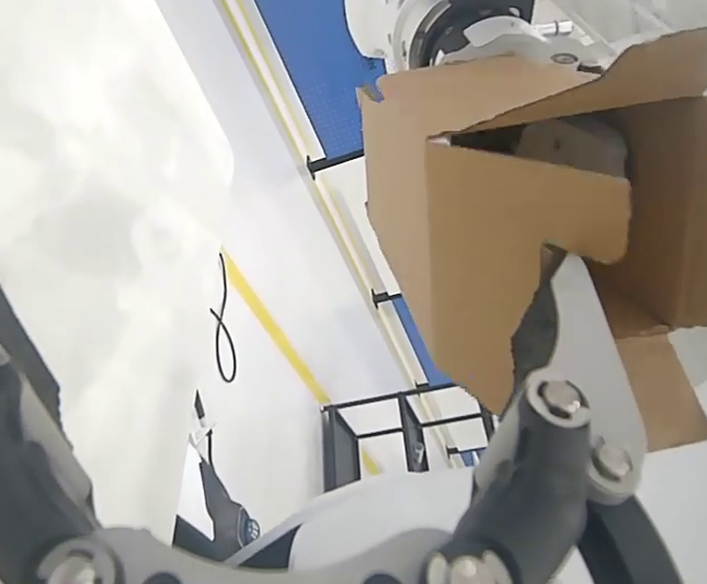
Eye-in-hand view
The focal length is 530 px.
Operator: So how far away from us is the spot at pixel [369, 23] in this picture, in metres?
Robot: 0.352 m
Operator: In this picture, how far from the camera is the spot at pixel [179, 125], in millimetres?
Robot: 527 mm
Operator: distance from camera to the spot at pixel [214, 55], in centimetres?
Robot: 238.1 cm
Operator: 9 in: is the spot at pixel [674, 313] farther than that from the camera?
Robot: no
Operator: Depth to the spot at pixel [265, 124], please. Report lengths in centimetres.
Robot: 292.0 cm
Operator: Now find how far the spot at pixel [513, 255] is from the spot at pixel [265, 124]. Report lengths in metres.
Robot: 2.971 m
